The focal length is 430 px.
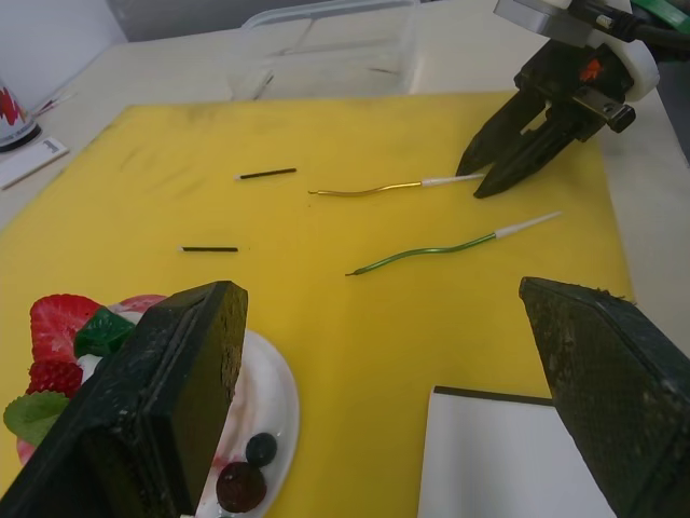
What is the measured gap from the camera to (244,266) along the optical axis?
28.9 centimetres

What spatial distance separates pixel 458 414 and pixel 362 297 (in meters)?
0.087

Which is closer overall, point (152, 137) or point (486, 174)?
point (486, 174)

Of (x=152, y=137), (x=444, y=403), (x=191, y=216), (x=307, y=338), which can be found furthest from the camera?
(x=152, y=137)

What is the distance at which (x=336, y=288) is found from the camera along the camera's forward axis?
259mm

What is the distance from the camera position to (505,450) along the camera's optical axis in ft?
0.577

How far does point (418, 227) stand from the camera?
0.278 metres

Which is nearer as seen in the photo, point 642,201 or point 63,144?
point 642,201

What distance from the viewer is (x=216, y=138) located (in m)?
0.412

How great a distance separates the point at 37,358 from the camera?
6.25 inches

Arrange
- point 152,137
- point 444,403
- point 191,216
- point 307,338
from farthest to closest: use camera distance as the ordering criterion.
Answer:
point 152,137
point 191,216
point 307,338
point 444,403

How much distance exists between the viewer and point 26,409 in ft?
0.457

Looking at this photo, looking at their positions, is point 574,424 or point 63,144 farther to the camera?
point 63,144

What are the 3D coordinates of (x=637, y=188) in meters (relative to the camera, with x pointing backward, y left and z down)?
(-0.280, -0.192, -0.051)

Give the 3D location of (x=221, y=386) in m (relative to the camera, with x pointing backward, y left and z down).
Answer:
(-0.080, 0.023, 0.023)

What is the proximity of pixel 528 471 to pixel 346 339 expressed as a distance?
10.6 cm

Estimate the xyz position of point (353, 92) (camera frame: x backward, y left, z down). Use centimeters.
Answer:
(-42.3, -0.6, -17.1)

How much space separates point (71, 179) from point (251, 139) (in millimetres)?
191

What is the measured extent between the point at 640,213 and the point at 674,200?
0.025 metres

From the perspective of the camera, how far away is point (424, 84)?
16.66 inches

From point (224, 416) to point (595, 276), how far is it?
0.219 metres

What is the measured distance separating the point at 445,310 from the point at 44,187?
1.371 feet

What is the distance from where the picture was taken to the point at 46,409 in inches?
5.47
